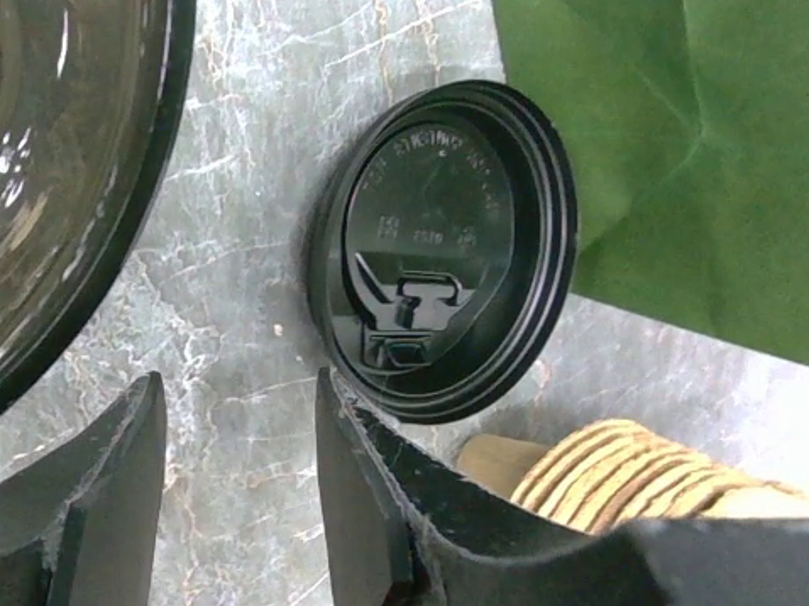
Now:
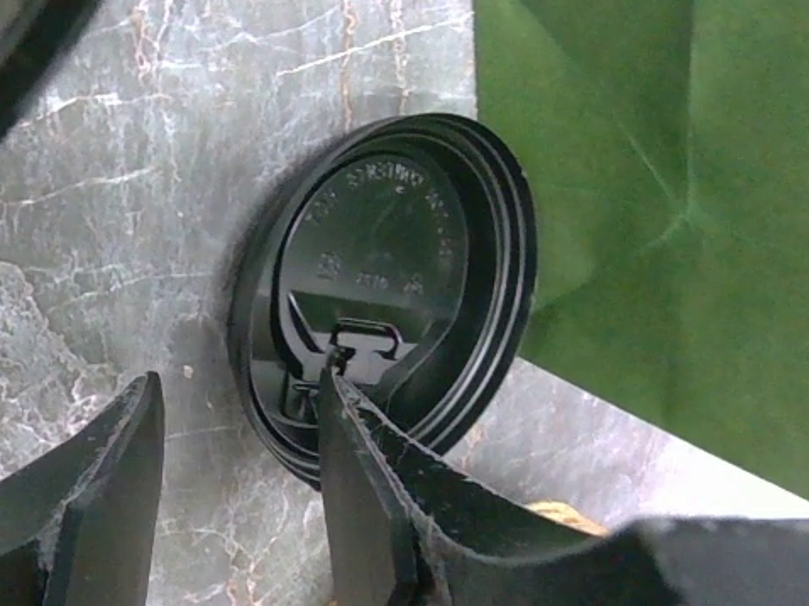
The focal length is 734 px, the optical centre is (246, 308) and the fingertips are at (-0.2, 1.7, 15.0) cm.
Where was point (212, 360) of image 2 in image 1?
[298, 318]
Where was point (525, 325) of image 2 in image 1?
[574, 262]
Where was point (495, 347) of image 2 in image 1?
[548, 286]
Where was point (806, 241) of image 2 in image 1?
[808, 142]
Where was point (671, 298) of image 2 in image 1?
[701, 216]
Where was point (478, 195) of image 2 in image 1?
[514, 150]
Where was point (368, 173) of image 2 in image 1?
[412, 142]
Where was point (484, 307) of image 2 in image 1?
[535, 250]
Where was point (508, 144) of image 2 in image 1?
[535, 100]
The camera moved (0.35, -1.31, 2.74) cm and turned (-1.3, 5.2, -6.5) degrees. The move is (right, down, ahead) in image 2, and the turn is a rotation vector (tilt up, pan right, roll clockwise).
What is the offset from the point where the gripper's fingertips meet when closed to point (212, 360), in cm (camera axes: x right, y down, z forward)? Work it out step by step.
Match in image 1: (298, 318)
Lens distortion: small
With the camera's turn undone = (298, 318) rotated by (1.3, -5.2, 6.5) degrees = (231, 303)
Shift in y = 303 - 360 = -57 px
Pixels from centre = 303 - 308 = -5 px
Depth = (focal length * move down - pixels from centre * move ahead) / shift = (734 * (-1.31) - (-5) * 2.74) / (-57) = (-961.54 - (-13.7)) / (-57) = -947.84 / (-57) = 16.6 cm
Right of the camera = (x - centre x) * depth / focal length = (212 - 246) * 16.6 / 734 = -0.8 cm
Down from the camera = (y - centre y) * depth / focal length = (360 - 308) * 16.6 / 734 = 1.2 cm
From the fingertips = (right, down, depth) - fingertips = (-0.8, 1.2, 16.6) - (-0.2, 1.7, 15.0) = (-0.6, -0.5, 1.6) cm
Between the fingers? maybe
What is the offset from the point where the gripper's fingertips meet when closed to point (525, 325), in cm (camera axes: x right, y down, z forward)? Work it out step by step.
Match in image 1: (574, 262)
Lens distortion: small
With the camera's turn undone = (574, 262) rotated by (1.3, -5.2, 6.5) degrees = (501, 280)
Shift in y = 280 - 325 = -45 px
Pixels from centre = 280 - 308 = -28 px
Depth = (focal length * move down - pixels from centre * move ahead) / shift = (734 * (-1.31) - (-28) * 2.74) / (-45) = (-961.54 - (-76.72)) / (-45) = -884.82 / (-45) = 19.7 cm
Right of the camera = (x - centre x) * depth / focal length = (525 - 246) * 19.7 / 734 = 7.5 cm
Down from the camera = (y - centre y) * depth / focal length = (325 - 308) * 19.7 / 734 = 0.5 cm
From the fingertips = (right, down, depth) - fingertips = (7.5, 0.5, 19.7) - (-0.2, 1.7, 15.0) = (7.7, -1.2, 4.7) cm
Between the fingers? no
